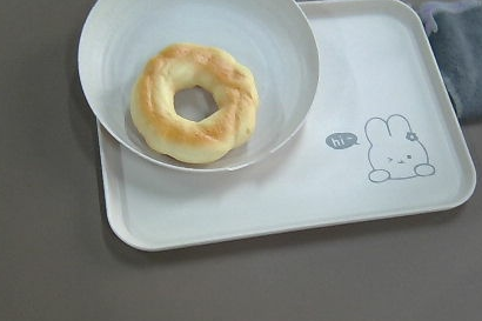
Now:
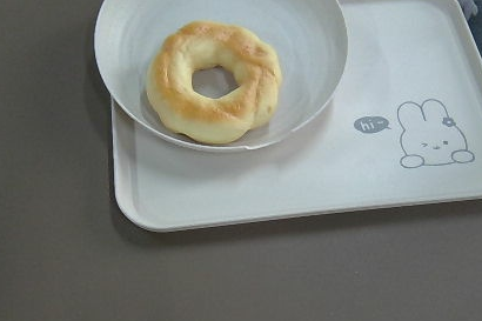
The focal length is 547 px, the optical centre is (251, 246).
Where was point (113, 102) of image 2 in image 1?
[98, 124]
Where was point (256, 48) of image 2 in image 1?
[234, 71]
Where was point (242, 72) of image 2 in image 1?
[221, 94]
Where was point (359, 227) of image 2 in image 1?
[333, 240]
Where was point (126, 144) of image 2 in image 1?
[113, 165]
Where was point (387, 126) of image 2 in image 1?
[356, 142]
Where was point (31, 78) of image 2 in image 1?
[14, 98]
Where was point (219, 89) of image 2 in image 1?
[199, 110]
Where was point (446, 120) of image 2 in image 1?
[409, 135]
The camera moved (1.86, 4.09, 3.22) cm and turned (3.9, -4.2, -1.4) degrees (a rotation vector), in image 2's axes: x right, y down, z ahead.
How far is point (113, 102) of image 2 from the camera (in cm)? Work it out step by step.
Match in image 1: (98, 124)
Lens distortion: small
Corrected for the turn = (98, 124) rotated by (-3.9, 4.2, 1.4) degrees = (145, 161)
Parallax in y = 161 - 102 = 59 px
Pixels from centre = 161 - 246 = -85 px
Depth = (focal length * move down - pixels from centre * move ahead) / parallax = (547 * 4.09 - (-85) * 3.22) / 59 = (2237.23 - (-273.7)) / 59 = 2510.93 / 59 = 42.6 cm
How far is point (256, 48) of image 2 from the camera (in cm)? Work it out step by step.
Match in image 1: (234, 71)
Lens distortion: small
Corrected for the turn = (234, 71) rotated by (-3.9, 4.2, 1.4) degrees = (278, 111)
Parallax in y = 111 - 48 = 63 px
Pixels from centre = 111 - 246 = -135 px
Depth = (focal length * move down - pixels from centre * move ahead) / parallax = (547 * 4.09 - (-135) * 3.22) / 63 = (2237.23 - (-434.7)) / 63 = 2671.93 / 63 = 42.4 cm
